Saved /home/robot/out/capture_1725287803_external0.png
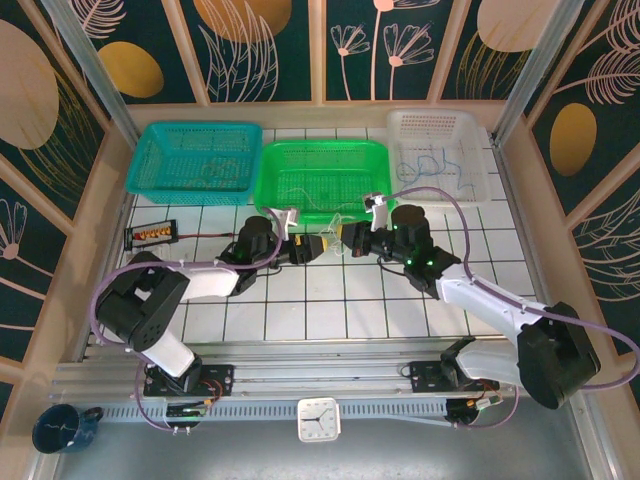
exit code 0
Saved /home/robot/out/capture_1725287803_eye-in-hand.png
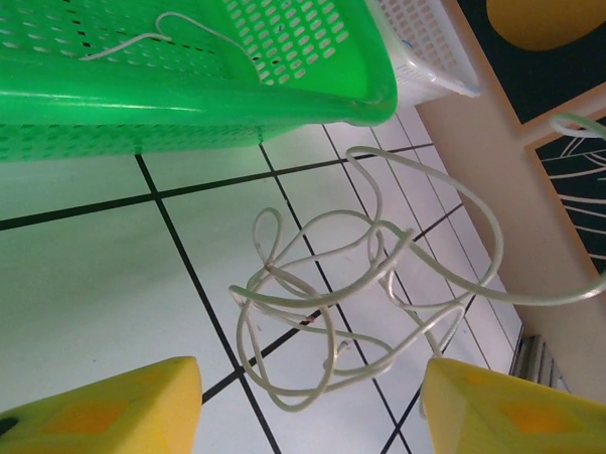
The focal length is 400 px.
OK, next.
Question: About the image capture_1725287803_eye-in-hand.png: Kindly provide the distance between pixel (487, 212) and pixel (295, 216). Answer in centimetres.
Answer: roughly 45.7 cm

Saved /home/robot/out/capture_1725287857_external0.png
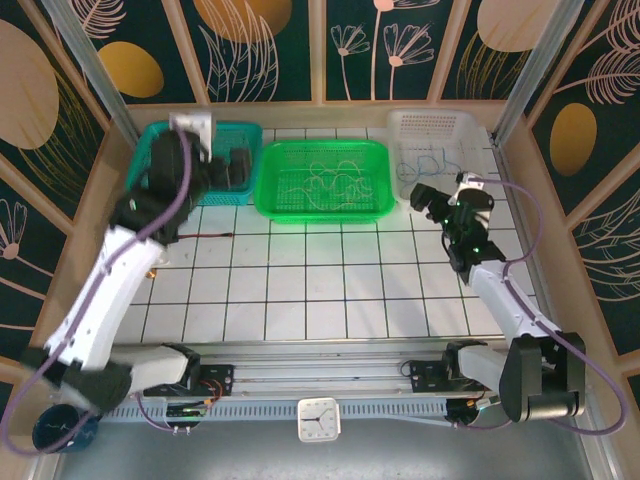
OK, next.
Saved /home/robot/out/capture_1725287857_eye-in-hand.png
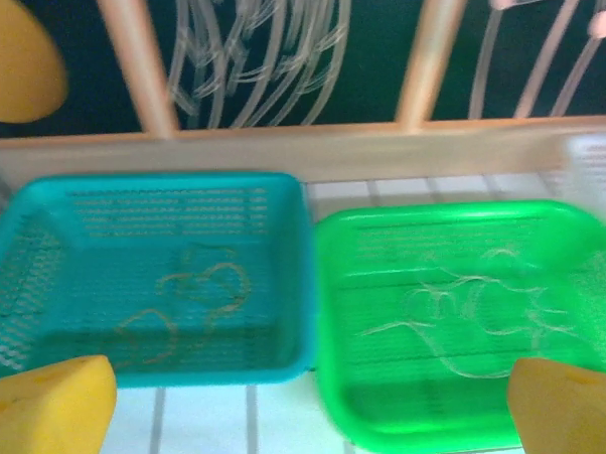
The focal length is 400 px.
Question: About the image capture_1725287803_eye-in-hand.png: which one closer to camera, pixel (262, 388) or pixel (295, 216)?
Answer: pixel (262, 388)

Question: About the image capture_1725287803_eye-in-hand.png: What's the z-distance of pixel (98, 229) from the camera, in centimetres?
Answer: roughly 17.7 cm

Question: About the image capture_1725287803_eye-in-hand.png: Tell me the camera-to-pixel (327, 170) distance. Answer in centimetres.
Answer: roughly 34.4 cm

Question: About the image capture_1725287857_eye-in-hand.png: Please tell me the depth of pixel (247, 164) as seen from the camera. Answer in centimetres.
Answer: roughly 59.9 cm

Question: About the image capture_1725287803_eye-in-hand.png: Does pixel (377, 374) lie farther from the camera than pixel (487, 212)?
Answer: no

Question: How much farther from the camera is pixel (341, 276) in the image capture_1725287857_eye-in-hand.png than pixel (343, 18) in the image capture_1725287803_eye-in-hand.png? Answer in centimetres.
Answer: 26.2 cm

